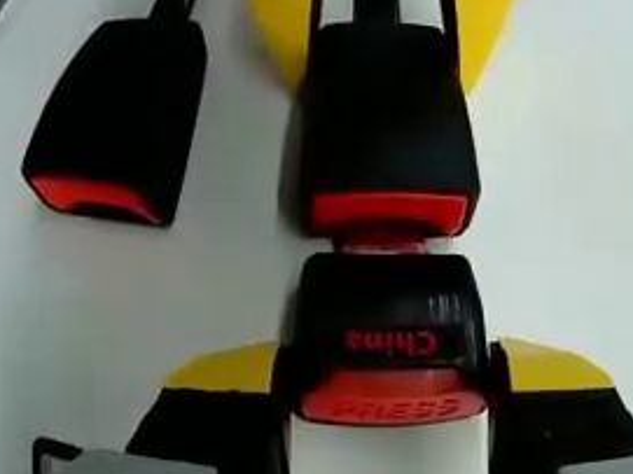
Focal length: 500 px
Query: Tell me which of the spot at (374, 384) and the spot at (552, 52) sits nearer to the lens.
Result: the spot at (374, 384)
Query: Tell me: the spot at (526, 349) or the spot at (26, 134), which is nearer the camera?
Result: the spot at (526, 349)
Query: is the spot at (421, 379) behind the spot at (239, 339) depth-wise
Result: no
Query: How far back from the lens is the spot at (526, 227)?
Result: 0.162 metres
